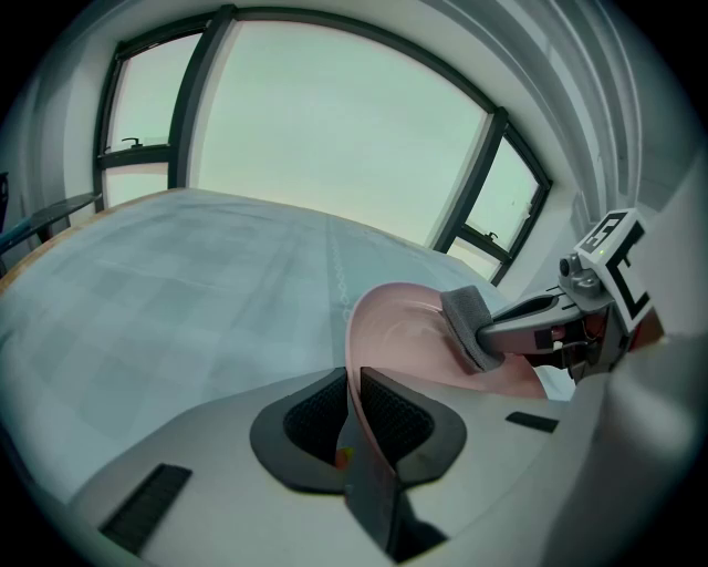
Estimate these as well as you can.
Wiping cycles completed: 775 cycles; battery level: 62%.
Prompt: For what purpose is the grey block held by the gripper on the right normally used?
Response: It appears to be a sponge, which is normally used for wiping or scrubbing surfaces clean.

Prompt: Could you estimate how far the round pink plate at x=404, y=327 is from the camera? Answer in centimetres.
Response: 17.6 centimeters

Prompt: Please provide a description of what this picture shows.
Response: A wide-angle view shows a gripper holding a pink plate while a second gripper presses a grey sponge-like block against it, above a table with a pale cover and in front of large windows.

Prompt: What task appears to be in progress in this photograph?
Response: A pink plate is apparently being wiped with a grey sponge-like block while a gripper holds it.

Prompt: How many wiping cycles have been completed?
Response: A total of 775 wiping cycles have been completed.

